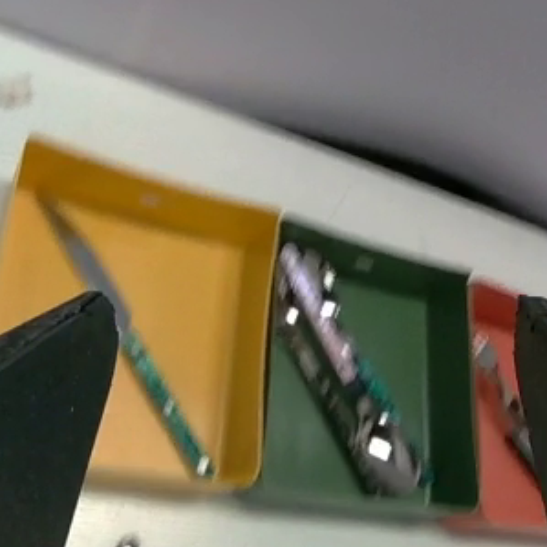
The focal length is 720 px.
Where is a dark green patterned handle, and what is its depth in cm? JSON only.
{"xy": [178, 429], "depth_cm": 49.3}
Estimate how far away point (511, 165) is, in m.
0.720
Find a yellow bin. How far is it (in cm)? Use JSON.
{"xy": [187, 255], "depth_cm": 55.8}
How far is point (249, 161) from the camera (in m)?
0.629
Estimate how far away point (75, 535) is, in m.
0.441
